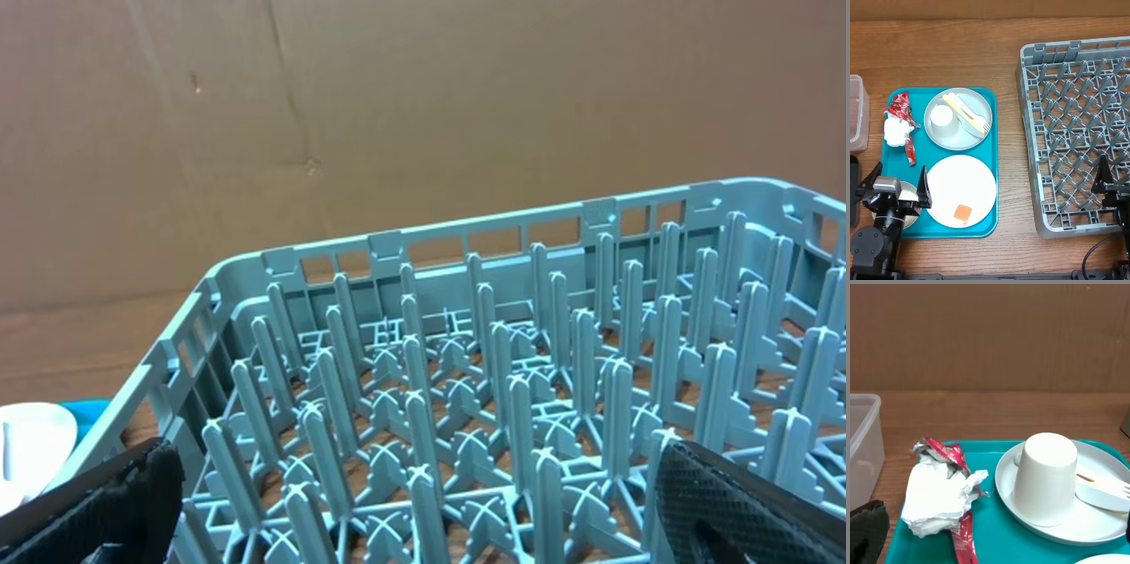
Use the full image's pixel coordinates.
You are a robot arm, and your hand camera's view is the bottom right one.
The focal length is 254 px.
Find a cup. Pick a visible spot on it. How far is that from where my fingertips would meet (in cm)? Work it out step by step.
Where the fingertips would meet: at (1006, 514), depth ≈ 9.5 cm
Cup: at (1046, 477), depth ≈ 25.2 cm
Forward = object depth - fingertip depth = 25.2 - 9.5 = 15.7 cm
Right of the fingertips ≈ 3.8 cm
Down from the fingertips ≈ 1.9 cm
Total distance = √(forward² + right² + down²) = √(15.7² + 3.8² + 1.9²) = 16.3 cm
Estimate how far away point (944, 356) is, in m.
0.571
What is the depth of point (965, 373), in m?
0.597
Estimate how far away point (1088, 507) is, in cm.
30.5
